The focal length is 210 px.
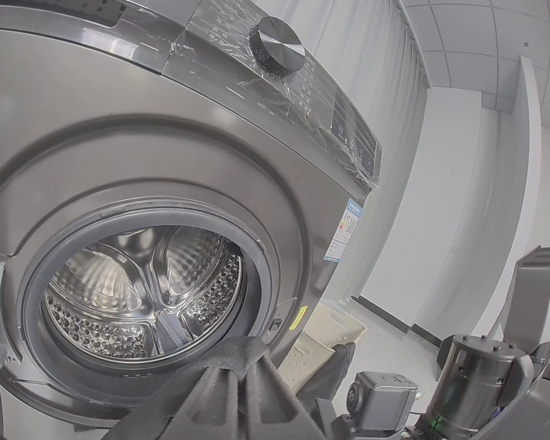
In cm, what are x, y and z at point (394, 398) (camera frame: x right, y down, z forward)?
(7.8, 10.5, 9.3)

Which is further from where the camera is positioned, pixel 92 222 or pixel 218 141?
pixel 218 141

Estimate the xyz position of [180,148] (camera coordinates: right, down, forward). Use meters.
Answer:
(-0.080, -0.064, 0.164)

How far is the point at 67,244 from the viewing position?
11.4 centimetres

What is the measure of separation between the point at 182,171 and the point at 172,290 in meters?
0.461

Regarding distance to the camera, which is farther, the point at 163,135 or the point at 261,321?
the point at 261,321

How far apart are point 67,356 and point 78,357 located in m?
0.021

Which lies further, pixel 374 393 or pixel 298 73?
pixel 298 73

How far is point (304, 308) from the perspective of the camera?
378mm

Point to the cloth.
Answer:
(217,357)

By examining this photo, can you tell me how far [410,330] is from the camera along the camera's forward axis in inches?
80.50

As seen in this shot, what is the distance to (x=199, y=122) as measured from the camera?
6.23 inches

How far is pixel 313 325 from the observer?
36.99 inches

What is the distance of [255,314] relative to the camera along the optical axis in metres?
0.309

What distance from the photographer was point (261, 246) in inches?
10.09

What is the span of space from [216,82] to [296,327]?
0.418 meters

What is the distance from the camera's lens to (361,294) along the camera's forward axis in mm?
2318

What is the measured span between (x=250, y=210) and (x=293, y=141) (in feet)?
0.302
